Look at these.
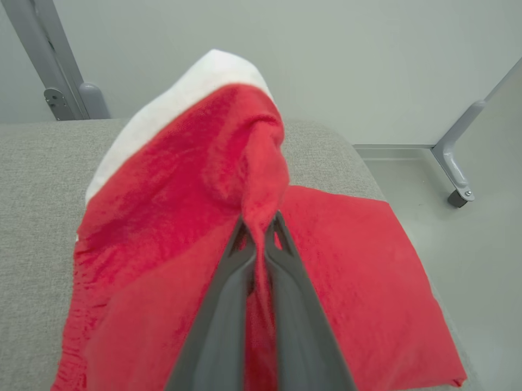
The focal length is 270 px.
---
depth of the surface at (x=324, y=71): 603 millimetres
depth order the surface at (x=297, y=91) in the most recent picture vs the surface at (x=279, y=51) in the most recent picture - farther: the surface at (x=297, y=91) in the most recent picture
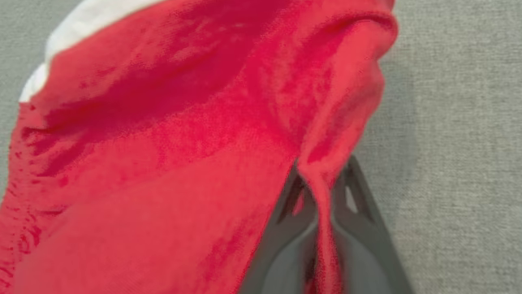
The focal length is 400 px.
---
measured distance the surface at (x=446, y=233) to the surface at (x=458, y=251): 7 millimetres
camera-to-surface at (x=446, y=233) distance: 140 millimetres
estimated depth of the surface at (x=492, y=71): 161 millimetres
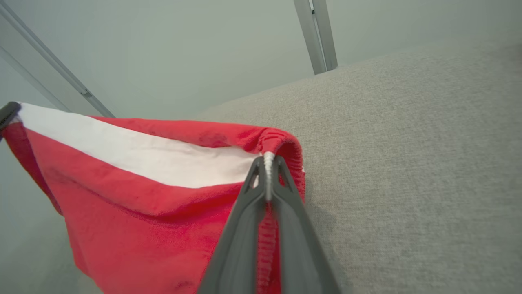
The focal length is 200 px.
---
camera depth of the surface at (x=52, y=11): 686 millimetres
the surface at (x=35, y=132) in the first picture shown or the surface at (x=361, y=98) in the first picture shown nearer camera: the surface at (x=35, y=132) in the first picture shown
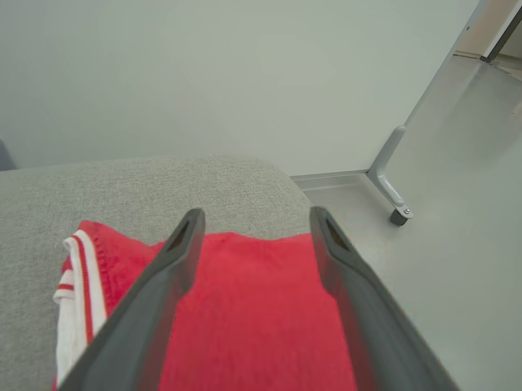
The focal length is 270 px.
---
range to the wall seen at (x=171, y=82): 488 millimetres
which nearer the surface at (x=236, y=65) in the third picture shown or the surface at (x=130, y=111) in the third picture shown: the surface at (x=236, y=65) in the third picture shown
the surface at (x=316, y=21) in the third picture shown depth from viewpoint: 545 millimetres
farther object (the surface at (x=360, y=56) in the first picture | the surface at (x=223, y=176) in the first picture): the surface at (x=360, y=56) in the first picture
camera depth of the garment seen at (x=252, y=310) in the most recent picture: 161 millimetres
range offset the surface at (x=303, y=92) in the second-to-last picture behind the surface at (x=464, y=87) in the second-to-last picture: 125 millimetres
